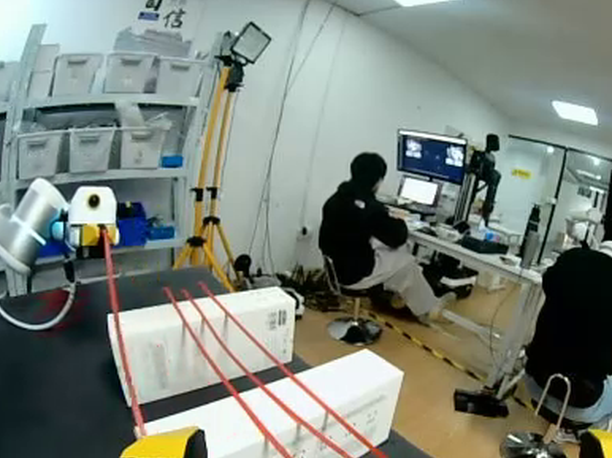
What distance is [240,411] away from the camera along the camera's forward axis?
0.256 m

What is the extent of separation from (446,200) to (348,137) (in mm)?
1146

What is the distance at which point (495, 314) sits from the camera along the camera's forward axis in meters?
2.727

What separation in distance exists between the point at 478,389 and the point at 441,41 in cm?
331.0

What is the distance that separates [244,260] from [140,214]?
78.9 centimetres

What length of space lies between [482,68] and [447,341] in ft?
10.505

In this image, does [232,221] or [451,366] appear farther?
[232,221]

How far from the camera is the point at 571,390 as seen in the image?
77.3 centimetres

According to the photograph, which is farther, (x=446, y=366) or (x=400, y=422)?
(x=446, y=366)

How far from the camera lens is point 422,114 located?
3.753 metres

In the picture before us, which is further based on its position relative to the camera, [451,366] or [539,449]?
[451,366]

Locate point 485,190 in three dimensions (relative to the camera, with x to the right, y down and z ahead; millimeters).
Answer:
(1836, -459, 3125)

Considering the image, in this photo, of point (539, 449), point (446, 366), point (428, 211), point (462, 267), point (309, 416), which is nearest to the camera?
point (309, 416)

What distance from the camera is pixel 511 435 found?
1151mm

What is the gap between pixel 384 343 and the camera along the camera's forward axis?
2.099m

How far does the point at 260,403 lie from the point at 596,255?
121.6 cm

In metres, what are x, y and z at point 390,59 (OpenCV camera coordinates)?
(0.785, -1.883, 3.244)

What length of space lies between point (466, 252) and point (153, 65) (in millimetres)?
2099

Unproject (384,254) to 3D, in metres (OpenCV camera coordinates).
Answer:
(0.471, 0.151, 1.969)

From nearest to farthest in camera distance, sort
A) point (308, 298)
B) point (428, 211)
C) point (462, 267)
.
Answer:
point (428, 211) → point (308, 298) → point (462, 267)

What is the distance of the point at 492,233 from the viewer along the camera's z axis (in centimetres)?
181.0

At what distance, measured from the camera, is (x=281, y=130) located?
2790mm

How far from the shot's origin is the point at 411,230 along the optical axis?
6.829 feet
